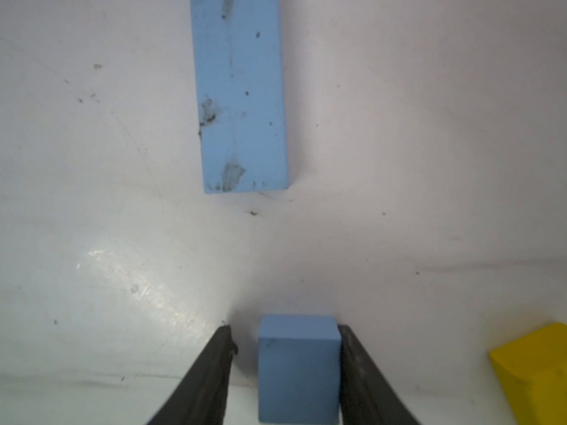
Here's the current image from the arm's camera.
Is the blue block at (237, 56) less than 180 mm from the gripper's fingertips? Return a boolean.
true

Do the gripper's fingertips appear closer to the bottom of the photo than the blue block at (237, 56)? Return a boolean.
true

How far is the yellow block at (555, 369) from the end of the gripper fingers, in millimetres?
97

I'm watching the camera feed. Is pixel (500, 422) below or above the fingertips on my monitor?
below

